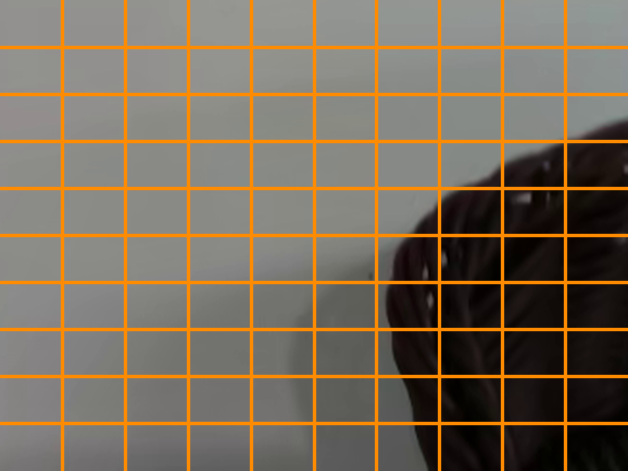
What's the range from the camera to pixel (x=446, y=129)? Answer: about 16.8 inches
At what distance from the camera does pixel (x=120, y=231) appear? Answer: about 15.1 inches
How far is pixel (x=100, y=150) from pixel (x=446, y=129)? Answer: about 4.9 inches
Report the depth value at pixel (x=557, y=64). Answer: about 17.9 inches
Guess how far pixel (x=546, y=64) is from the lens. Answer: about 17.9 inches
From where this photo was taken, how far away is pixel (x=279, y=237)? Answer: about 15.3 inches
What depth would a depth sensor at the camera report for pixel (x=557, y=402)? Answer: about 13.5 inches
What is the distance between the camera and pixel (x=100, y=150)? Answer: about 15.9 inches
